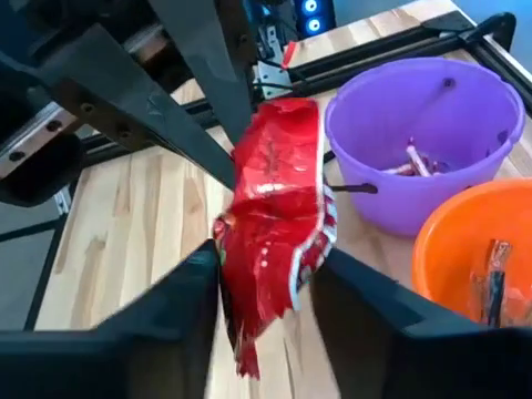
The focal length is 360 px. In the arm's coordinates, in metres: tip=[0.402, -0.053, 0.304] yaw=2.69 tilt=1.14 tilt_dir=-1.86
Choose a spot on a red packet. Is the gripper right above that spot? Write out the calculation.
Red packet: at (275, 228)
Spot straight below the gripper: (272, 258)
Error right in the image ≈ 0.006 m
Error up in the image ≈ -0.007 m (measured in the arm's xy plane; from this camera angle, the point appears above the landing spot)
Image right, in the arm's axes = (cos(yaw), sin(yaw)) = (cos(2.69), sin(2.69)) = (-0.900, 0.436)
Image up, in the arm's axes = (-sin(yaw), cos(yaw)) = (-0.436, -0.900)
Move = error right × image right + error up × image up = 0.006 × (-0.900, 0.436) + (-0.007) × (-0.436, -0.900) = (-0.002, 0.009) m
New position = tip + move = (0.402, -0.053) + (-0.002, 0.009) = (0.400, -0.044) m
Distance to move = √((-0.002)² + 0.009²) = 0.009 m
Lined up (within 0.02 m)? 0.009 < 0.02, so yes
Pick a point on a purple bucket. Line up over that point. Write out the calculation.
Purple bucket: at (437, 101)
Spot straight below the gripper: (272, 258)
Error right in the image ≈ 0.164 m
Error up in the image ≈ 0.305 m
Image right, in the arm's axes = (cos(yaw), sin(yaw)) = (cos(2.69), sin(2.69)) = (-0.900, 0.436)
Image up, in the arm's axes = (-sin(yaw), cos(yaw)) = (-0.436, -0.900)
Move = error right × image right + error up × image up = 0.164 × (-0.900, 0.436) + 0.305 × (-0.436, -0.900) = (-0.281, -0.203) m
New position = tip + move = (0.402, -0.053) + (-0.281, -0.203) = (0.121, -0.256) m
Distance to move = √((-0.281)² + (-0.203)²) = 0.347 m
Already lined up (within 0.02 m)? 0.347 ≥ 0.02, so no
